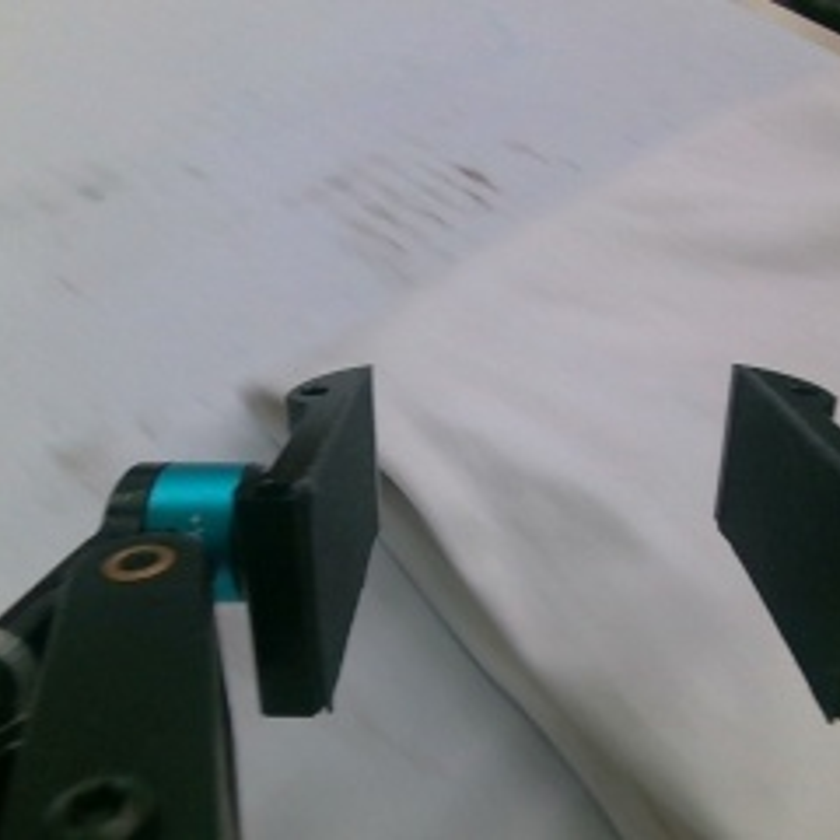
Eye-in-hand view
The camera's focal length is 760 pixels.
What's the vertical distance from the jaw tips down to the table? 6.0 centimetres
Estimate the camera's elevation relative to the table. 14.6 centimetres
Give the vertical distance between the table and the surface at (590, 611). 0.0 centimetres
